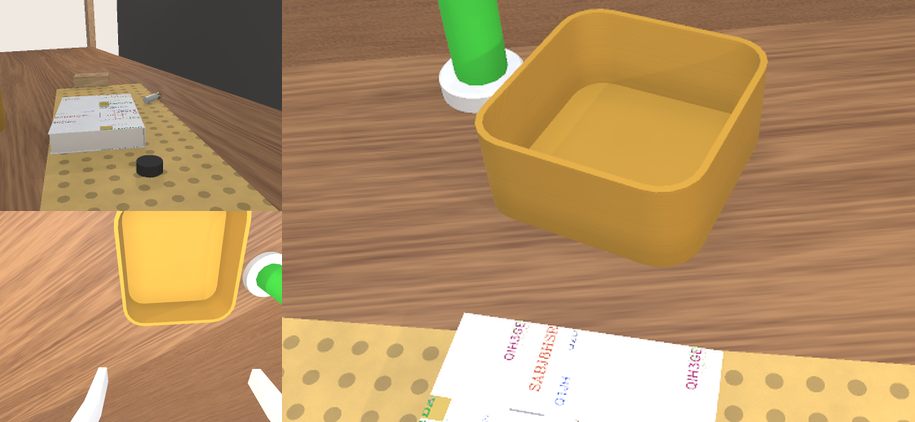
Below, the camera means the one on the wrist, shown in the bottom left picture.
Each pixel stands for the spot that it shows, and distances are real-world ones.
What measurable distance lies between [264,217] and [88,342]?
454 mm

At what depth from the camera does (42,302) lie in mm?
462

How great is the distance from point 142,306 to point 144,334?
89 millimetres

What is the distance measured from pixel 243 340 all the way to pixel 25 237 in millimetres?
1489

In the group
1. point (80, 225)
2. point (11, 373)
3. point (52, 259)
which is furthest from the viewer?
point (11, 373)

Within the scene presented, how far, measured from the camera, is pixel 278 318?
140.2 cm

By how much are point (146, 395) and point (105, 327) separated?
1.437 meters

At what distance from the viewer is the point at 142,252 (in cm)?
40.8

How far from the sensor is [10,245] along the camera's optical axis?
40.1 cm

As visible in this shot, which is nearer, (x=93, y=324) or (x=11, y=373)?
(x=93, y=324)

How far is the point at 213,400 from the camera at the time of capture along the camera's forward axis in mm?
1811

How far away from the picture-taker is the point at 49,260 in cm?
41.7

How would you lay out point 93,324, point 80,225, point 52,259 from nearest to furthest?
point 80,225, point 52,259, point 93,324

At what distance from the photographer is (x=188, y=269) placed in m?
0.426

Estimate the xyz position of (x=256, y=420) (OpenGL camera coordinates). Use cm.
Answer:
(109.1, -98.1, -195.9)

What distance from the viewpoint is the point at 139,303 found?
0.461 m

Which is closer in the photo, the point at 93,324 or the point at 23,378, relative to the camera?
the point at 93,324

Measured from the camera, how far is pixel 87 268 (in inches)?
16.76

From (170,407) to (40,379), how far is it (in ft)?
4.980

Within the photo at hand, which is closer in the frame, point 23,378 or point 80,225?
point 80,225

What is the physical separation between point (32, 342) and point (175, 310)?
0.362 m

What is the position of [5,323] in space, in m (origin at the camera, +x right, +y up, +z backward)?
(-0.317, -0.017, -0.489)

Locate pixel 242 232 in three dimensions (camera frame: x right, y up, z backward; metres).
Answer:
(0.156, 0.130, -0.319)
